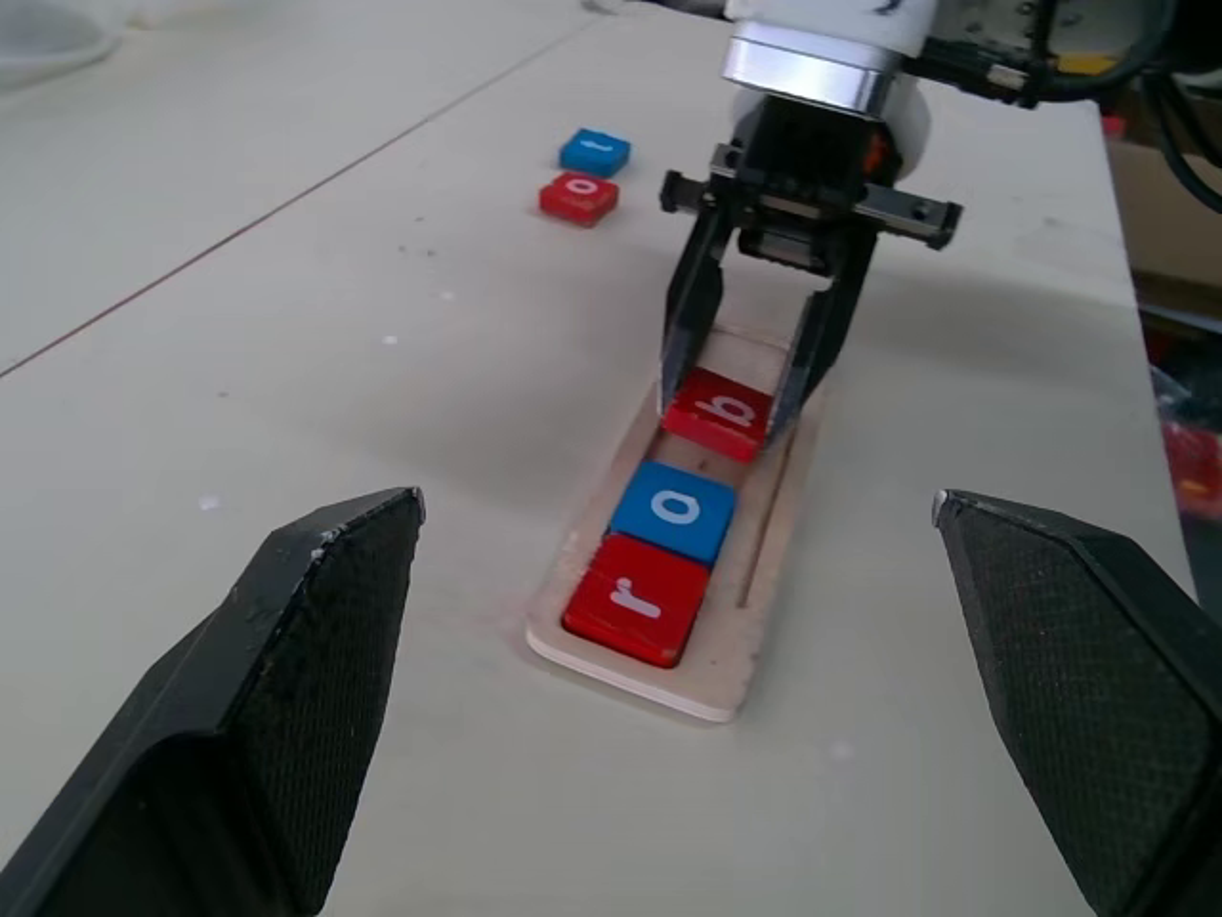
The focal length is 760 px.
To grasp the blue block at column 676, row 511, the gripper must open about 1.2 inches.
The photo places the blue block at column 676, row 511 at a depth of 8.7 inches.
